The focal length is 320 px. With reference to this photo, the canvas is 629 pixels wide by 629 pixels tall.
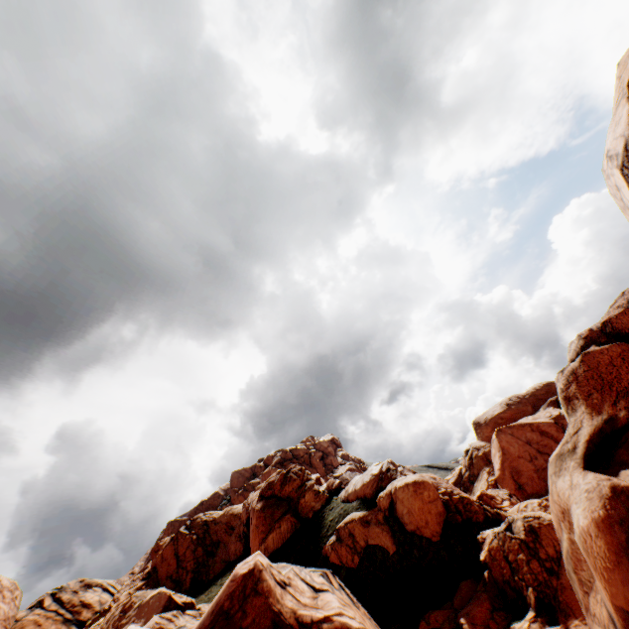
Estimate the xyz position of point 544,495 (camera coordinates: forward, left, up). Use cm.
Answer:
(4680, -3401, -2681)

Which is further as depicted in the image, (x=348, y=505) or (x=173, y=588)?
(x=173, y=588)

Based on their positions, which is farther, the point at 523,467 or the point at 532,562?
the point at 523,467

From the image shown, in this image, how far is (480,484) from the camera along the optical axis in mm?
61531

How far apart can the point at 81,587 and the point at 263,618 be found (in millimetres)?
89404

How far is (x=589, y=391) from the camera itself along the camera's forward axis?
1189 cm

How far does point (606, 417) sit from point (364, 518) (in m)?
29.1

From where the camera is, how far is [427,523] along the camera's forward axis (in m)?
28.7

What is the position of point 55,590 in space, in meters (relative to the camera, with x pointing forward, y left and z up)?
(68.12, 55.65, -59.30)

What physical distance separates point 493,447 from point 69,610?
8569 cm

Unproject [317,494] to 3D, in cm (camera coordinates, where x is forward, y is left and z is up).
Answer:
(4423, -50, -2514)

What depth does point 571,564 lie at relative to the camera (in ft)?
31.7

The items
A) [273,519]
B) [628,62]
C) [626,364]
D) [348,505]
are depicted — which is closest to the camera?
[628,62]

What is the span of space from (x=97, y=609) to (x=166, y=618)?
51001 mm

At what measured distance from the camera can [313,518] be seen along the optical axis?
42.0m

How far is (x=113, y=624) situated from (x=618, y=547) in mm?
48438

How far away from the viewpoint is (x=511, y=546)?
22.5 m

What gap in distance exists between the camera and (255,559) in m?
13.5

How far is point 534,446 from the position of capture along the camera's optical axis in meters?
53.6

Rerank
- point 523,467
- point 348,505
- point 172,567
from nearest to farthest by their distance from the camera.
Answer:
point 348,505
point 523,467
point 172,567

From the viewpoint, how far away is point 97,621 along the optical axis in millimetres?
48955

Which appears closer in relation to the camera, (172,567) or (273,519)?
(273,519)

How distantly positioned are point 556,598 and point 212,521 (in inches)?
2215
